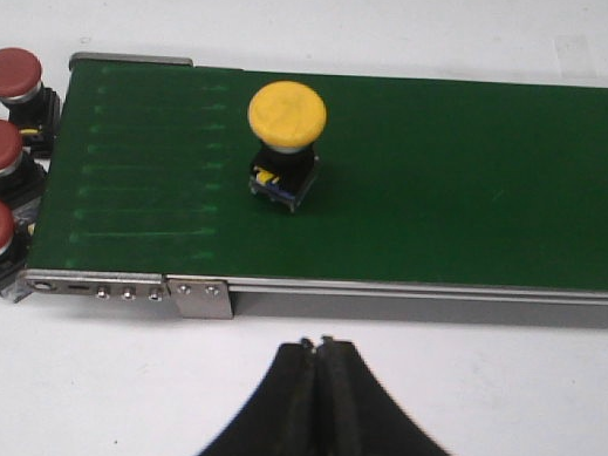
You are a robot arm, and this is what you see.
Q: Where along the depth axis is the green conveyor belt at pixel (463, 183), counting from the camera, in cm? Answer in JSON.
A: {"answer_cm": 35.5}
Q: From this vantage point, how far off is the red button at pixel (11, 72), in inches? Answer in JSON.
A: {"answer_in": 14.1}
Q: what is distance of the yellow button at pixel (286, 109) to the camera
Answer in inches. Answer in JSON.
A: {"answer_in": 11.4}
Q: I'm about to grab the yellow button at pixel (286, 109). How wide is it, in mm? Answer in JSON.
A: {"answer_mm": 39}
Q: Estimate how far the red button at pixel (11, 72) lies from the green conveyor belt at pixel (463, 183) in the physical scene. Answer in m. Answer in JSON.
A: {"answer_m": 0.288}
